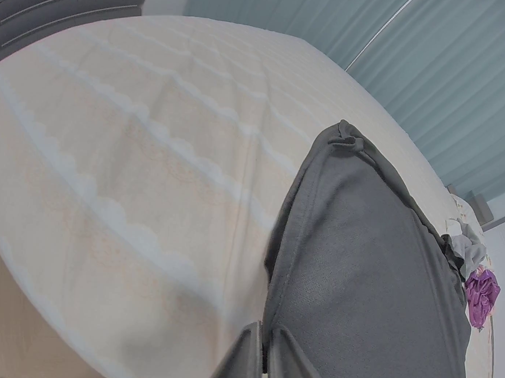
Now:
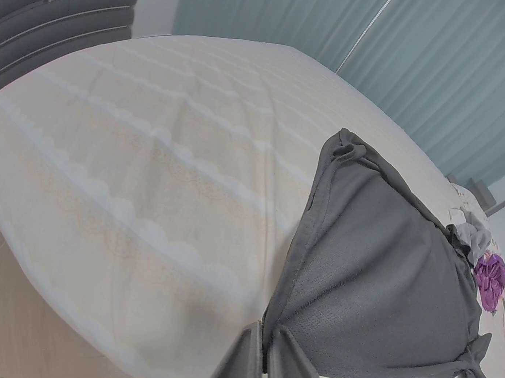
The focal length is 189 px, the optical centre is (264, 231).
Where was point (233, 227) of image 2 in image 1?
[201, 213]
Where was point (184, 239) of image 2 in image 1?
[144, 221]
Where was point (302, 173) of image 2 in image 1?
[289, 162]
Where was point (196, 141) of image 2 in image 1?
[175, 120]
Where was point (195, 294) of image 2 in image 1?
[148, 283]
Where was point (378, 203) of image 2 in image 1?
[370, 202]
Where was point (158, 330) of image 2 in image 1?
[106, 316]
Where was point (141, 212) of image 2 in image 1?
[104, 190]
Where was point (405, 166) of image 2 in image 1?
[404, 169]
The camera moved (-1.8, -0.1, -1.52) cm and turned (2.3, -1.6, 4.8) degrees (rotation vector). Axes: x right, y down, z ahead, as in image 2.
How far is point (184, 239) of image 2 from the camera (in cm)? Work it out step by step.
Match in image 1: (144, 221)
Lens distortion: too large to triangulate
Depth ~ 12.7 cm
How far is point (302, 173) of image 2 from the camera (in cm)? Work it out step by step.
Match in image 1: (289, 162)
Lens distortion: small
With the camera's turn undone = (289, 162) rotated by (-2.3, 1.6, -4.8) degrees = (289, 168)
Parallax in x = 289 - 302 = -13 px
Pixels from centre = 289 - 264 = 25 px
Depth = (focal length * move right - pixels from centre * move ahead) / parallax = (189 * (-1.8) - 25 * (-1.52)) / (-13) = (-340.2 - (-38)) / (-13) = -302.2 / (-13) = 23.2 cm
